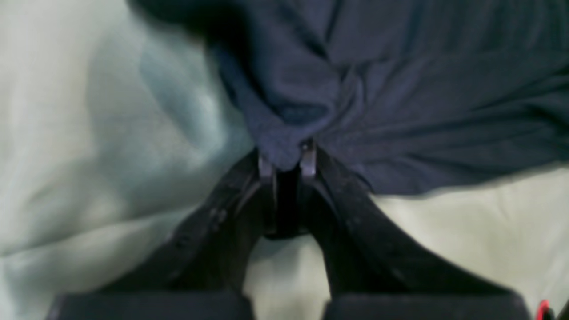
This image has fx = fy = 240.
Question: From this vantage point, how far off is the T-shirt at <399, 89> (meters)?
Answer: 0.145 meters

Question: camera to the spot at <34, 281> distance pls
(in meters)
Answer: 0.098 meters

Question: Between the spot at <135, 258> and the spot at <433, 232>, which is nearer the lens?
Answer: The spot at <135, 258>

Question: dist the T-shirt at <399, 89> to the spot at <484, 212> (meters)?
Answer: 0.111 meters

